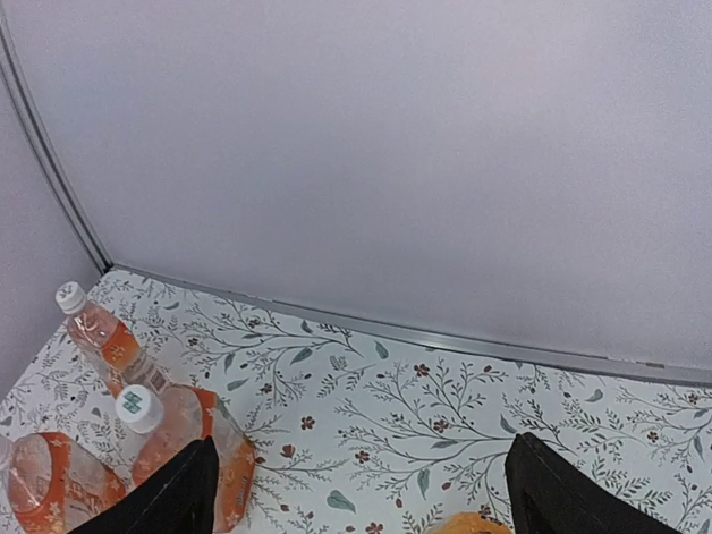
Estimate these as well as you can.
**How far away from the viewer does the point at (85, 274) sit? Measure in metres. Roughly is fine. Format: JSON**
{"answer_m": 0.65}

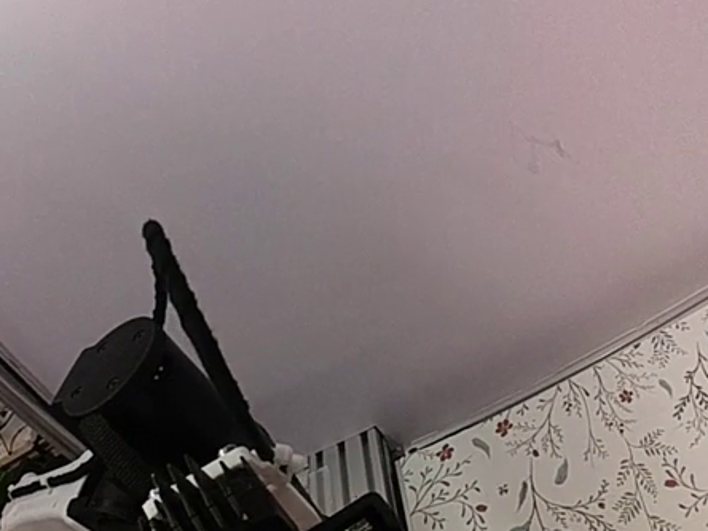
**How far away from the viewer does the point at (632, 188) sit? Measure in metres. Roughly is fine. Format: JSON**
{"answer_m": 0.47}

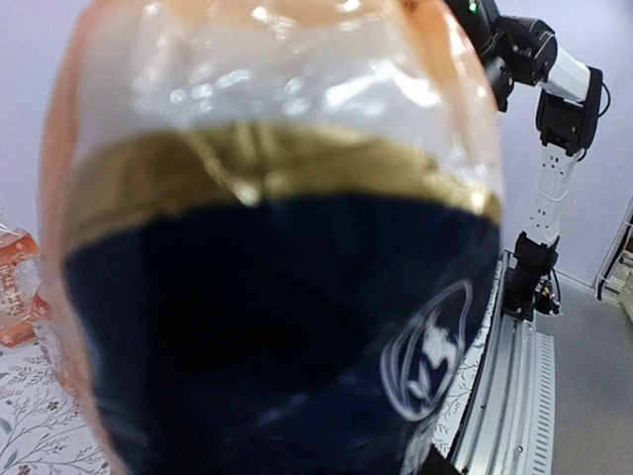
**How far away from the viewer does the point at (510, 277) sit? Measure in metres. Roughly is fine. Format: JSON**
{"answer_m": 0.62}

